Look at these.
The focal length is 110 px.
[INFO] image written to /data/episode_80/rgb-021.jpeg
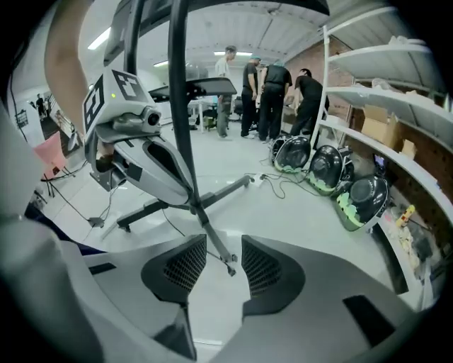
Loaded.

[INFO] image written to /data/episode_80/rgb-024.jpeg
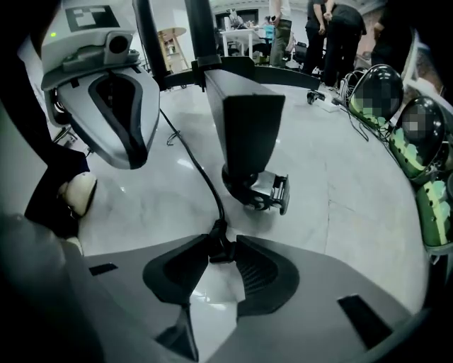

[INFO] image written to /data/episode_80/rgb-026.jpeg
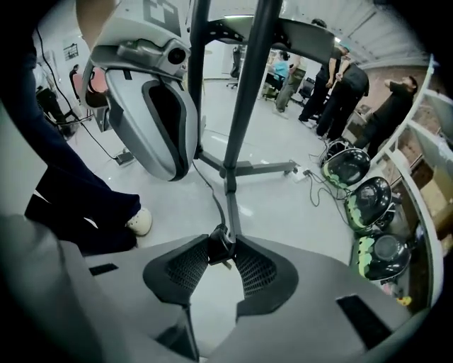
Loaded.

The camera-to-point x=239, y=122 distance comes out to 280 mm.
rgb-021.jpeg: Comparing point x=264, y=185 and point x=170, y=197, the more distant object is point x=264, y=185.
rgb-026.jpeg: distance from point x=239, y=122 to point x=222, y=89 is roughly 2620 mm
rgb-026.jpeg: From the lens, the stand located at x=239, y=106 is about 245 mm away.
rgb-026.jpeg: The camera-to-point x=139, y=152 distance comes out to 60 mm.
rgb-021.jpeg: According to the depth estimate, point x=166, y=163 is 137 mm from the camera.
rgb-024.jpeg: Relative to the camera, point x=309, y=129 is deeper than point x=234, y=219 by 92 mm.
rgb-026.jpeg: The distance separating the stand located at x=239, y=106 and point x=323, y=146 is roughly 1636 mm.
